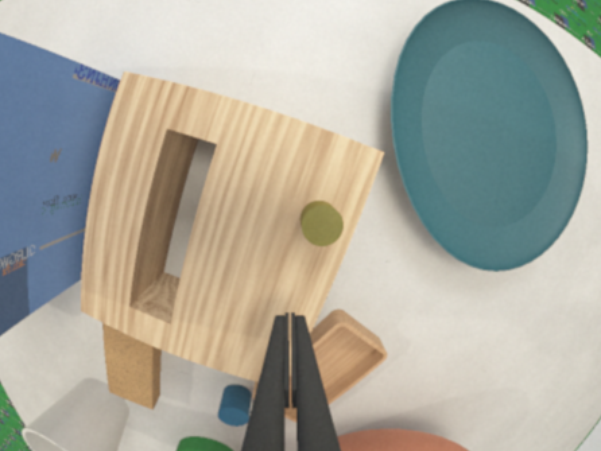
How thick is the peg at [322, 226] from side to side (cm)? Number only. 1.7
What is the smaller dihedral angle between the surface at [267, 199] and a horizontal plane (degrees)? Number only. 0
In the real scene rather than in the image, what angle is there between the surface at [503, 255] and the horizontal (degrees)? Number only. 35
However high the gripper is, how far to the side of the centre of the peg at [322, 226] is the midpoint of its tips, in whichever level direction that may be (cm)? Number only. 3.9
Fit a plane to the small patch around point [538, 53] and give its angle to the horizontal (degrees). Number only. 30
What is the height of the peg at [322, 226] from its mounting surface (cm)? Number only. 1.4
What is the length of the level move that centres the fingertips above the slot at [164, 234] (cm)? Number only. 6.7
